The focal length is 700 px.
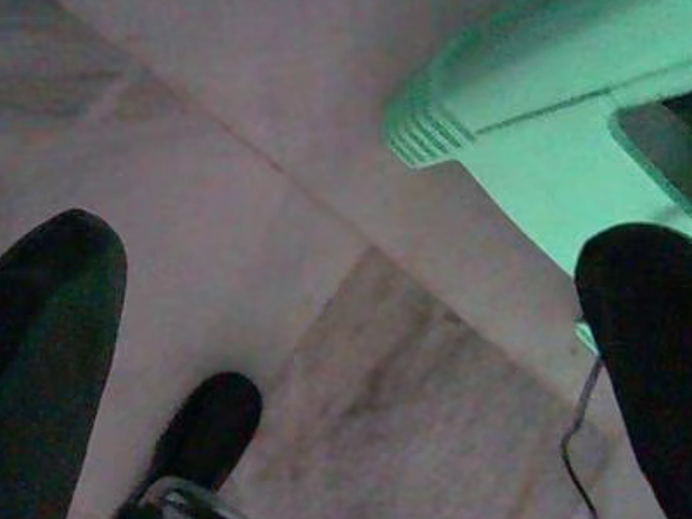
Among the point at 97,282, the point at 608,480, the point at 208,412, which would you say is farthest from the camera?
the point at 608,480

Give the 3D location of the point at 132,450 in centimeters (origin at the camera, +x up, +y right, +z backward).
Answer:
(-17.3, -19.5, -64.3)

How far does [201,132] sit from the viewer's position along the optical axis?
64.3 centimetres

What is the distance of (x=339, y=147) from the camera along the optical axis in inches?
26.04

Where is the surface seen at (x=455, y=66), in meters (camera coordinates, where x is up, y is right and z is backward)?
(0.131, 0.074, -0.472)

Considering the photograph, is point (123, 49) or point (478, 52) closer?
point (478, 52)

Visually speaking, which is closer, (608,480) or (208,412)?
(208,412)

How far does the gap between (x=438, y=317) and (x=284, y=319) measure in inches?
5.76

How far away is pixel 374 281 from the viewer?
26.45 inches

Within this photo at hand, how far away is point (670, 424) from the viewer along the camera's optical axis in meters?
0.08

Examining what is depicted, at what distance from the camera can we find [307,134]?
65.7 centimetres

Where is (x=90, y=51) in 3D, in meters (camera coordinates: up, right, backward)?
(0.195, -0.239, -0.625)

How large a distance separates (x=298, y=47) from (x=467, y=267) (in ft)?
0.87

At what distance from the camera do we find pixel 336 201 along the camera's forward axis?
2.177ft

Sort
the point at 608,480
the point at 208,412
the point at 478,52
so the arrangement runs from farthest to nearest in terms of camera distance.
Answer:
the point at 608,480 > the point at 208,412 > the point at 478,52

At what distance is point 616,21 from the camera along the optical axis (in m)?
0.32

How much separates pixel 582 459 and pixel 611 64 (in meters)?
0.47

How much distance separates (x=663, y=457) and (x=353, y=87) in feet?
1.99

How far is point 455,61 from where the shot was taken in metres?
0.47

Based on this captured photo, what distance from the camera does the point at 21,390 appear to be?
65mm

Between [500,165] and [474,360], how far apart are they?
0.24 metres

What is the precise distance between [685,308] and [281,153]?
59.1cm

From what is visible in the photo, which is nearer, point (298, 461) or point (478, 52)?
point (478, 52)
